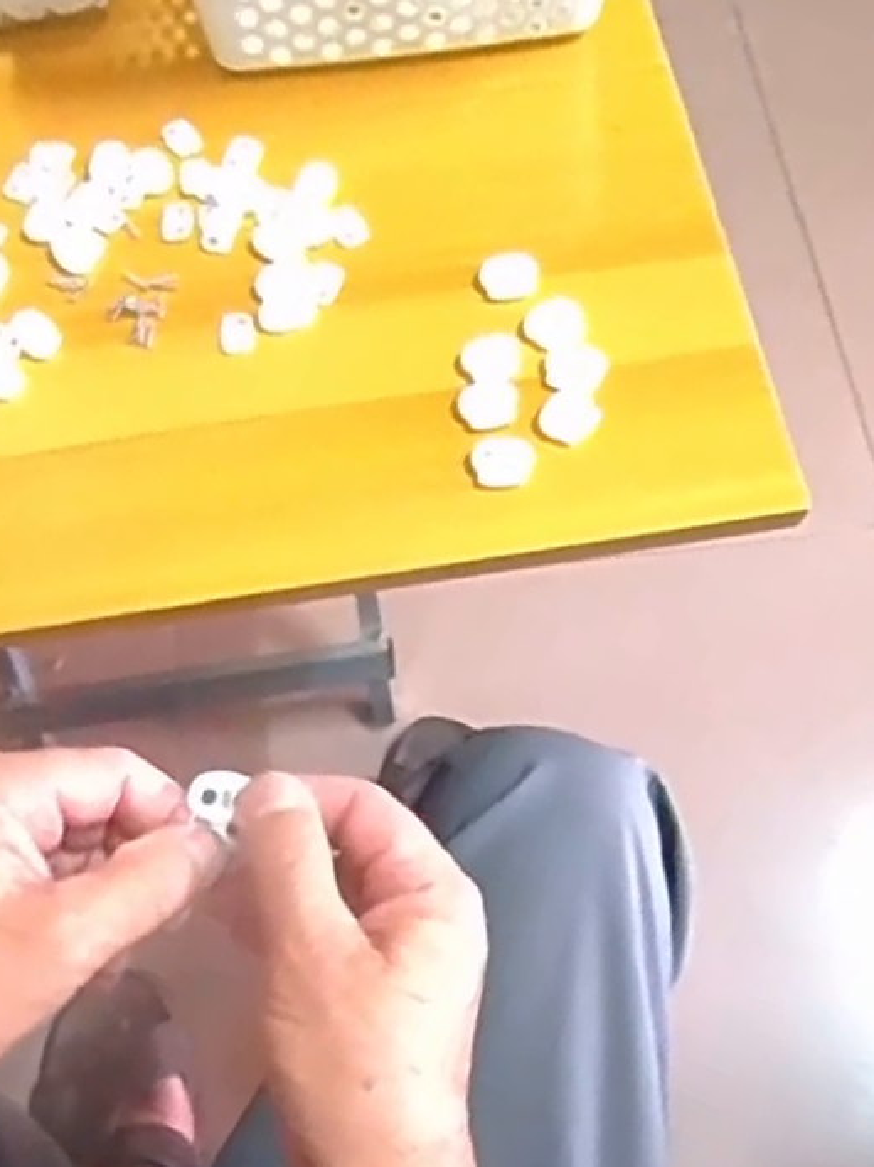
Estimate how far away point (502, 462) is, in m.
0.460
